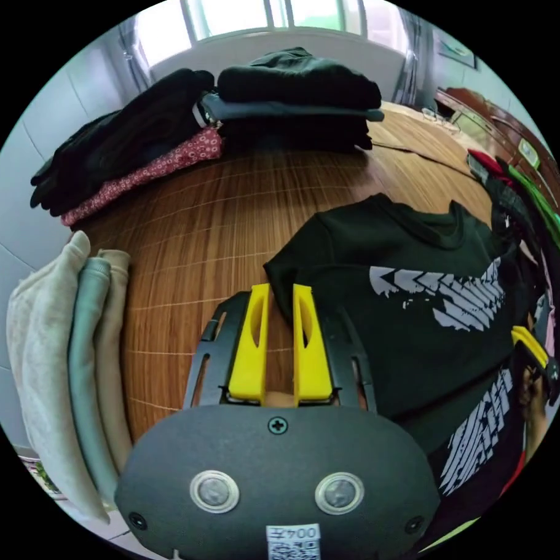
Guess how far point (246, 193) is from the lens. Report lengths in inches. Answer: 11.1 inches
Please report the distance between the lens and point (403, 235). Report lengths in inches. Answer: 8.6 inches
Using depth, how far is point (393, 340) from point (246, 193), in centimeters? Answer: 30.9 centimeters
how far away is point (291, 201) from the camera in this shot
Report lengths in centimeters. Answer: 26.6 centimeters
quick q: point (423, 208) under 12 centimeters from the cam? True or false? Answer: false
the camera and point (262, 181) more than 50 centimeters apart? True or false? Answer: false
